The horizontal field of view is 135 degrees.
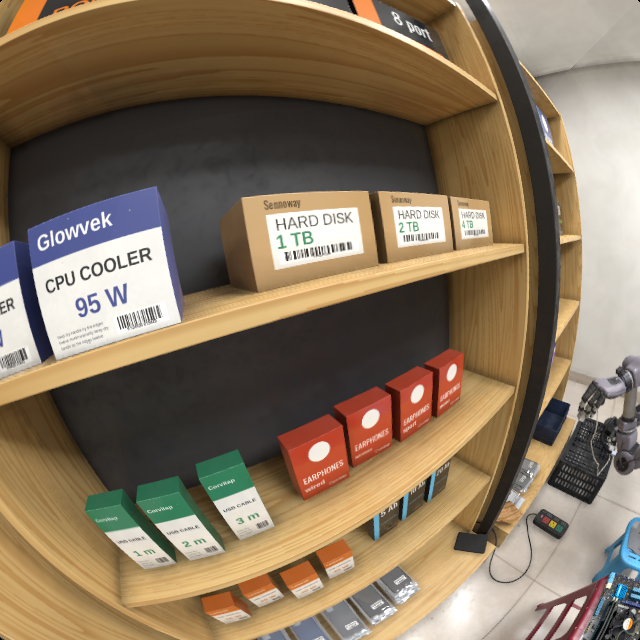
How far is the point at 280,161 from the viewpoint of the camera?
0.40 m

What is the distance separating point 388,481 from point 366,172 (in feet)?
1.86

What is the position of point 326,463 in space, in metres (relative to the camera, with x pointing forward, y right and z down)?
(0.377, 0.010, 0.220)

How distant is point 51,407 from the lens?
256mm

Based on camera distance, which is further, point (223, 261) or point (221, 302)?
point (223, 261)

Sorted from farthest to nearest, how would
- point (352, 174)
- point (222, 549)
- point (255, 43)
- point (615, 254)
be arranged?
point (615, 254), point (352, 174), point (222, 549), point (255, 43)

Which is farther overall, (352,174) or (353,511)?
(352,174)

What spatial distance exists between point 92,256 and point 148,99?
0.33 meters

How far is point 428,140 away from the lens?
552mm

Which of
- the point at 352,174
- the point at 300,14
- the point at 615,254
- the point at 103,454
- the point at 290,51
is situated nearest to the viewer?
the point at 300,14

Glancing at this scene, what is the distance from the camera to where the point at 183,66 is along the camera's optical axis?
0.21 m

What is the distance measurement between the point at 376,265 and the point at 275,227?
0.13m

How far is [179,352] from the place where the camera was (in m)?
0.37

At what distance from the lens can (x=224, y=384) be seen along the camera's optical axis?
416mm

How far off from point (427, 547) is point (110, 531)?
1054 millimetres

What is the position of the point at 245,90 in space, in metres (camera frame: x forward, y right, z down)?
(0.321, -0.122, -0.375)

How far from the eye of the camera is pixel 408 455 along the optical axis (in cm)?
43.2

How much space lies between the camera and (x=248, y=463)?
1.508 ft

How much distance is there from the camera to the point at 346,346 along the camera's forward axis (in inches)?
20.60

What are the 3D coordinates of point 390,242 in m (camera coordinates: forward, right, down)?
(0.316, 0.086, -0.095)

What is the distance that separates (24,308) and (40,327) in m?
0.03

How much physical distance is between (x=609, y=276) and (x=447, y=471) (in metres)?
1.94

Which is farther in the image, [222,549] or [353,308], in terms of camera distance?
[353,308]
